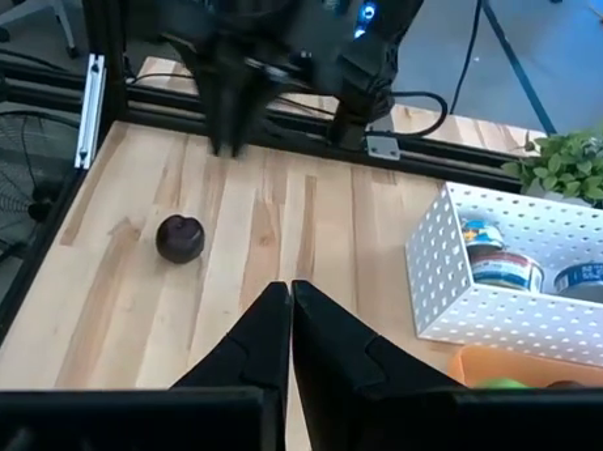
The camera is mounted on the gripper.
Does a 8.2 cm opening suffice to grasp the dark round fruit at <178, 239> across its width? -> yep
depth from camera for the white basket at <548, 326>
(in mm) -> 445 mm
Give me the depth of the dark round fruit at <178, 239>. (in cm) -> 48.4 cm
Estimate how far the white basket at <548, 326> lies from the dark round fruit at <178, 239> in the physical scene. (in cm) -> 40.8 cm
